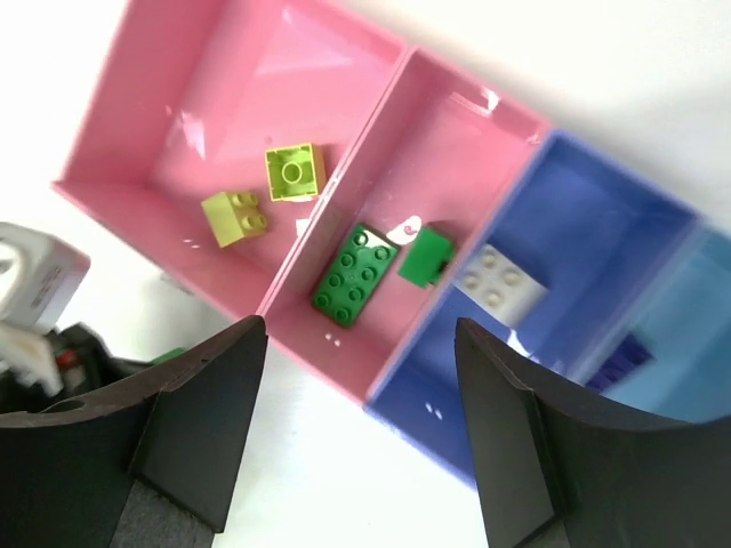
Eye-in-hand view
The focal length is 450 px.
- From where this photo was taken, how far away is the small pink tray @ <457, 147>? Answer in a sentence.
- The small pink tray @ <457, 147> appears at a camera distance of 27.5 centimetres.
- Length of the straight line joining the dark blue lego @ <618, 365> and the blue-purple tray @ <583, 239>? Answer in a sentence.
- The segment joining the dark blue lego @ <618, 365> and the blue-purple tray @ <583, 239> has a length of 7.8 centimetres.
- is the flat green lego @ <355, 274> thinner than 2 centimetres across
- no
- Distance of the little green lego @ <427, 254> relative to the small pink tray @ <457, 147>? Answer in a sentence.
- The little green lego @ <427, 254> lies at a distance from the small pink tray @ <457, 147> of about 7.1 centimetres.
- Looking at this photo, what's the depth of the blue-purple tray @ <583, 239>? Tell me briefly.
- The depth of the blue-purple tray @ <583, 239> is 26.5 centimetres.
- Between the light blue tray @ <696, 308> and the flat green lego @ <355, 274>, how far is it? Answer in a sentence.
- Between the flat green lego @ <355, 274> and the light blue tray @ <696, 308>, the distance is 20.2 centimetres.
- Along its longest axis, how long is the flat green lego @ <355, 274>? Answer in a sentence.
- The longest side of the flat green lego @ <355, 274> is approximately 6.4 centimetres.
